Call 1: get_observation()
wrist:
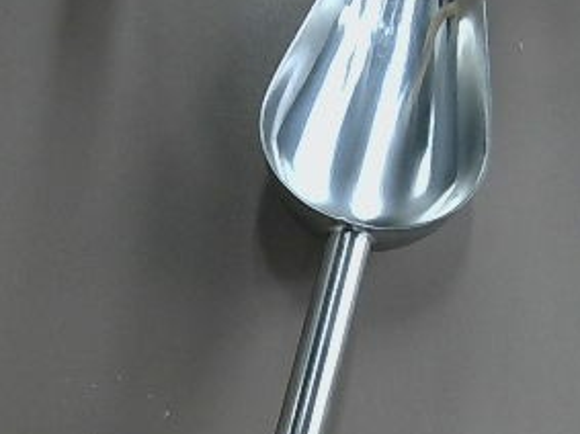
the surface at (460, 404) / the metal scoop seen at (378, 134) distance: 12.3 cm
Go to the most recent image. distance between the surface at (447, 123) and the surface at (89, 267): 16.8 cm
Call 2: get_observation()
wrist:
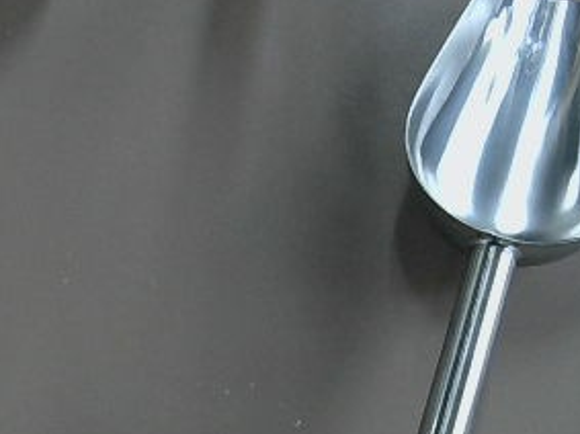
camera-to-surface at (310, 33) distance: 45.5 cm
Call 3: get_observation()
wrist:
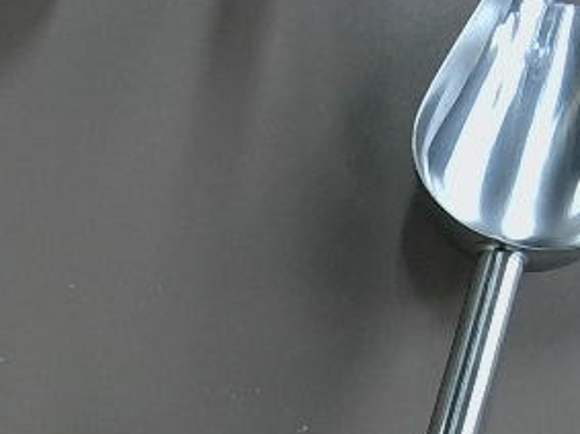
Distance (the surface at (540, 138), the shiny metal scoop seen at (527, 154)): 1.0 cm
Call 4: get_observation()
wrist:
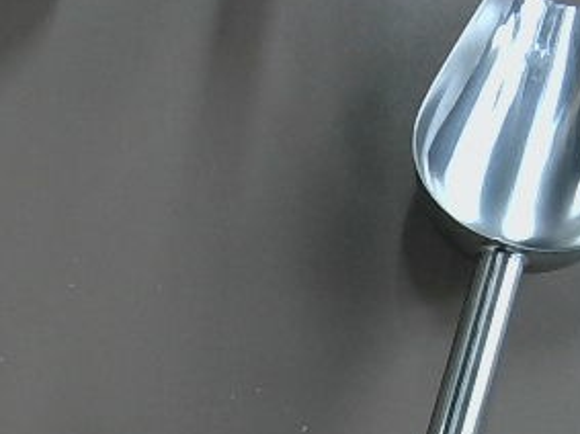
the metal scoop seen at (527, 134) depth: 41.2 cm
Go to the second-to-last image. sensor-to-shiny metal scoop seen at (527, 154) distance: 40.7 cm
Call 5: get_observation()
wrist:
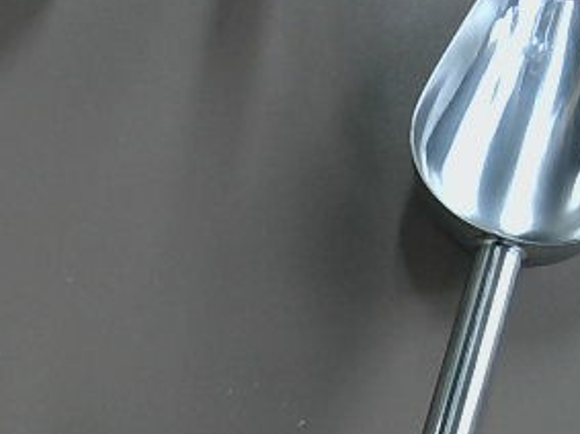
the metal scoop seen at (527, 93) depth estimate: 41.8 cm
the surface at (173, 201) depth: 42.8 cm
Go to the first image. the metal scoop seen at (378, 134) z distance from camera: 41.9 cm
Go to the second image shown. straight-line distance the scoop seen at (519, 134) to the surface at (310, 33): 11.1 cm
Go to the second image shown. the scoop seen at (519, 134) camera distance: 41.1 cm
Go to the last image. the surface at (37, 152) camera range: 43.8 cm
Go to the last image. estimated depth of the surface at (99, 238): 42.4 cm
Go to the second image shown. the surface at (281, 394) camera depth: 39.9 cm
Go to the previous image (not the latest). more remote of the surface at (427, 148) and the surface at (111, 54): the surface at (111, 54)
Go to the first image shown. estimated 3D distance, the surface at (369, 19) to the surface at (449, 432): 18.8 cm
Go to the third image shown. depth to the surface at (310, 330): 40.9 cm
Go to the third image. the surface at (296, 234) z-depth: 42.3 cm
